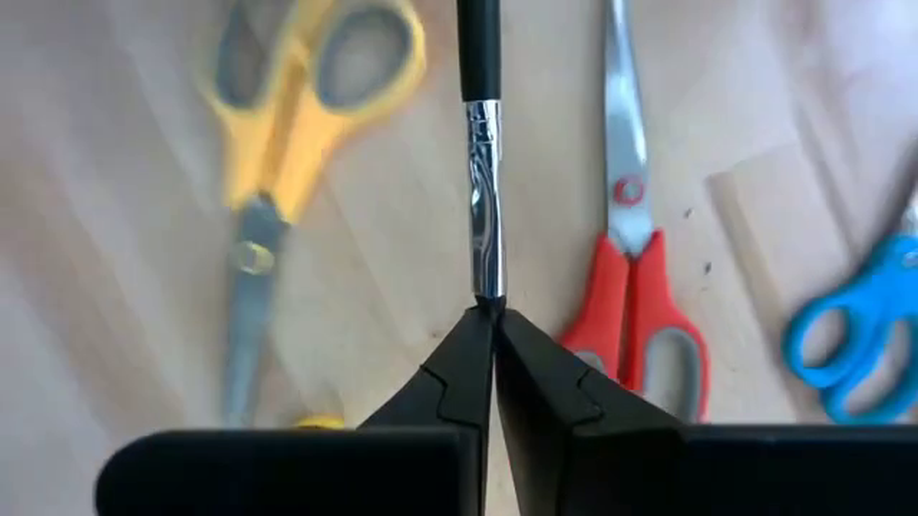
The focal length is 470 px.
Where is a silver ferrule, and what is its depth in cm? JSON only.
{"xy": [482, 109], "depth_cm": 10.0}
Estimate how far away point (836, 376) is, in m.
0.182
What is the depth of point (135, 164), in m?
0.172
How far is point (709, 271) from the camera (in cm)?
18.2
